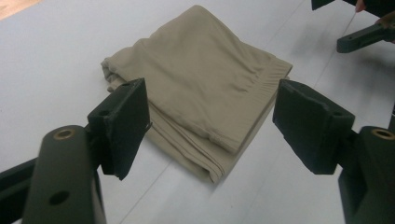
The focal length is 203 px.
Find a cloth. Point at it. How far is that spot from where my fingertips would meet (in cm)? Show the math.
Where the fingertips would meet: pixel (206, 103), depth: about 10.8 cm
Cloth: pixel (195, 89), depth: about 23.7 cm
Forward = object depth - fingertip depth = 23.7 - 10.8 = 12.9 cm
Right of the fingertips: about -0.6 cm
Down from the fingertips: about -2.2 cm
Distance = sqrt(forward^2 + right^2 + down^2) = sqrt(12.9^2 + (-0.6)^2 + (-2.2)^2) = 13.1 cm
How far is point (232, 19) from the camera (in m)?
0.331
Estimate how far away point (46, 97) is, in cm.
22.9
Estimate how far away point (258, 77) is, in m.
0.249
